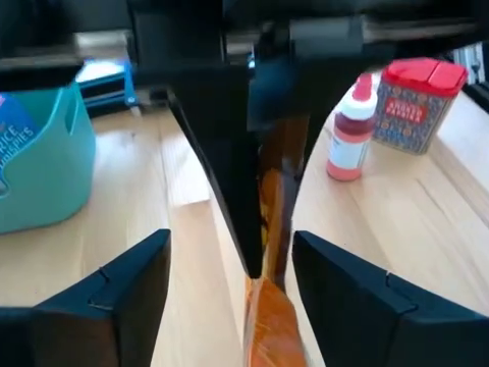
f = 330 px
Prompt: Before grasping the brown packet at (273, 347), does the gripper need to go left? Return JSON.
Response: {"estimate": false}

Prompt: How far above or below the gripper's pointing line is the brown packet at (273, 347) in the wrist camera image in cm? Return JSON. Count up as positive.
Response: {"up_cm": -3.3}

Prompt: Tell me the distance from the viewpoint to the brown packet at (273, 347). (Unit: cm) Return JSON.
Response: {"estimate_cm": 11.0}

